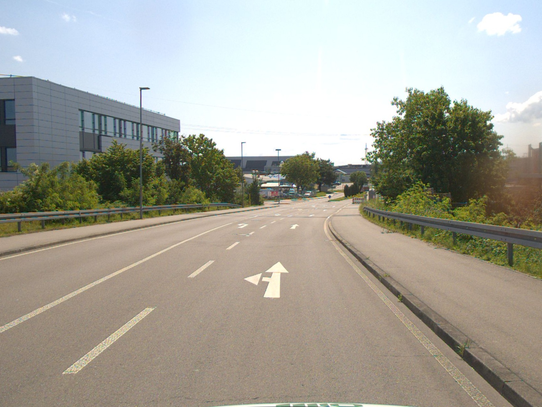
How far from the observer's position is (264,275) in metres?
10.7

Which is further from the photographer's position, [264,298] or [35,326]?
[264,298]

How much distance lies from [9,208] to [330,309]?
2044 cm

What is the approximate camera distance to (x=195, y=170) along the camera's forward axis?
202ft

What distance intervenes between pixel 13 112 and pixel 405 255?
48927 millimetres

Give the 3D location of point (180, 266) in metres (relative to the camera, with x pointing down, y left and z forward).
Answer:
(1.32, 1.99, 12.08)

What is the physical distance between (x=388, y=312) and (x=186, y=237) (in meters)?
14.0

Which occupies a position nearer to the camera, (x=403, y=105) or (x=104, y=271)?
(x=104, y=271)

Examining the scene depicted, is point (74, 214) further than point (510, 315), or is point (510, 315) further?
point (74, 214)

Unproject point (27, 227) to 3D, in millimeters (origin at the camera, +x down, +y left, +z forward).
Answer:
(910, 9836, 22477)

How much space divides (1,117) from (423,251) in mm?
50458

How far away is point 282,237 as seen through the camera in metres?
21.2

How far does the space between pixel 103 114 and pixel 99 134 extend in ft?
8.02

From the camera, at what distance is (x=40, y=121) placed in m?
53.9

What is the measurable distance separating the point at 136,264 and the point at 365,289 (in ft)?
18.5

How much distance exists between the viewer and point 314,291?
900cm

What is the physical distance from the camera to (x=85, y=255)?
1433 centimetres

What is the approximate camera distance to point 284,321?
270 inches

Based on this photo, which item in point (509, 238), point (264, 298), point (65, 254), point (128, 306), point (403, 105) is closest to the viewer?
point (128, 306)

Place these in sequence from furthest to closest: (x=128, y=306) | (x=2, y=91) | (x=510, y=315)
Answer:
(x=2, y=91), (x=128, y=306), (x=510, y=315)

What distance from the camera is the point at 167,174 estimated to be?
179ft

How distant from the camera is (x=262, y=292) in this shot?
9.04 meters

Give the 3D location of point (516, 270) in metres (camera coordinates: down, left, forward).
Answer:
(1.17, -4.50, 9.89)
